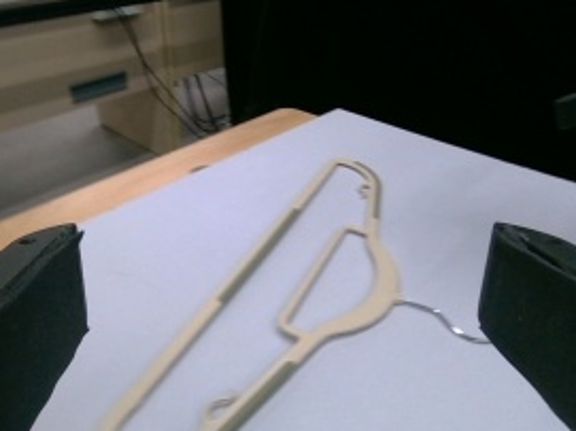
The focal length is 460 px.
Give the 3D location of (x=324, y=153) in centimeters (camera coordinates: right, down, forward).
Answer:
(4.3, -7.8, 59.0)

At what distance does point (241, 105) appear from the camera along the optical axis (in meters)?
1.570

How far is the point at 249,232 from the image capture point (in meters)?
0.444

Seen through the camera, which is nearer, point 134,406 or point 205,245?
point 134,406

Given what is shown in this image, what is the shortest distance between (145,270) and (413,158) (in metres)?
0.359

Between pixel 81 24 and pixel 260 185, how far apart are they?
1152 millimetres

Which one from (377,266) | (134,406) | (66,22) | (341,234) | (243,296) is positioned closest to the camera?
(134,406)

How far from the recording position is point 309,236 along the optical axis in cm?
44.3

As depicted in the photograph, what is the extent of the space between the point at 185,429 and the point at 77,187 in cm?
154.6

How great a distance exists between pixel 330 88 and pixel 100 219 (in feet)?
3.077

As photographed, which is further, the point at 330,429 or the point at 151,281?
the point at 151,281

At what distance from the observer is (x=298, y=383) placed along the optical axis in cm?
30.8

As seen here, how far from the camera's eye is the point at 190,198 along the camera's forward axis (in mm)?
490

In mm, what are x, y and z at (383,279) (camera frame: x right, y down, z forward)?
(78, 53, 394)

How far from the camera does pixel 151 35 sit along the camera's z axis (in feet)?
4.978

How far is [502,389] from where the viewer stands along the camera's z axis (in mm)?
316

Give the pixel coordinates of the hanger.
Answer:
(385, 283)

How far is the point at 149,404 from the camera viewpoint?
285 mm
